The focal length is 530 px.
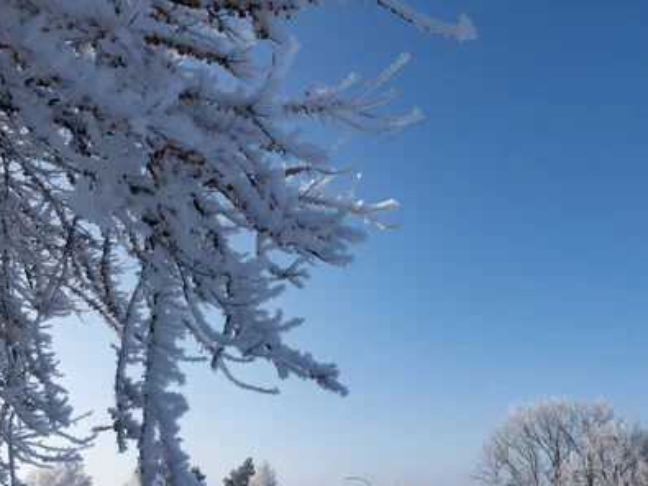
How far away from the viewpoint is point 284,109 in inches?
61.1

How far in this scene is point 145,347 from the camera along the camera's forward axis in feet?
4.86

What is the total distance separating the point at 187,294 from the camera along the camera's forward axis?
60.8 inches

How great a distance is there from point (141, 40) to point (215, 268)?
1.90ft

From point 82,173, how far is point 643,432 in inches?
1474

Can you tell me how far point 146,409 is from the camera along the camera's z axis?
130 cm

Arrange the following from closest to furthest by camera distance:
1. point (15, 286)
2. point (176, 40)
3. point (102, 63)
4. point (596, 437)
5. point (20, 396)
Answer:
point (176, 40)
point (102, 63)
point (20, 396)
point (15, 286)
point (596, 437)

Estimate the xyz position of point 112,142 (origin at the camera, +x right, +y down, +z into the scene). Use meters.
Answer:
(-0.50, -0.24, 1.31)

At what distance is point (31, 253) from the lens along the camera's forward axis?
3.11 metres

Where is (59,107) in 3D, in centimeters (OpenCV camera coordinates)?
(-67, -35, 143)

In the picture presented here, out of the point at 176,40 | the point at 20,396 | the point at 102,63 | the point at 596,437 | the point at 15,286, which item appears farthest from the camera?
the point at 596,437

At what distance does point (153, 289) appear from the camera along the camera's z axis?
1481mm

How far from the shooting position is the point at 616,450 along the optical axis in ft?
94.1

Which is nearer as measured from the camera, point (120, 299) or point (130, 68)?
point (130, 68)

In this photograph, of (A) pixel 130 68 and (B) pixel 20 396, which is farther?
(B) pixel 20 396

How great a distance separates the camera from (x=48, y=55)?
1094 millimetres

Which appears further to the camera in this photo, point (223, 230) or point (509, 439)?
point (509, 439)

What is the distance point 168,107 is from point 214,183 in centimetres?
25

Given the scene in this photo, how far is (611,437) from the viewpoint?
2955 centimetres

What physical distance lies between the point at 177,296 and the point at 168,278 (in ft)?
0.18

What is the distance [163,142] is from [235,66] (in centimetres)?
27

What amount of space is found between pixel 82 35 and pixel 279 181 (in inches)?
21.4

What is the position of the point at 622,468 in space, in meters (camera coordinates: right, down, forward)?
(16.82, 12.71, 28.10)
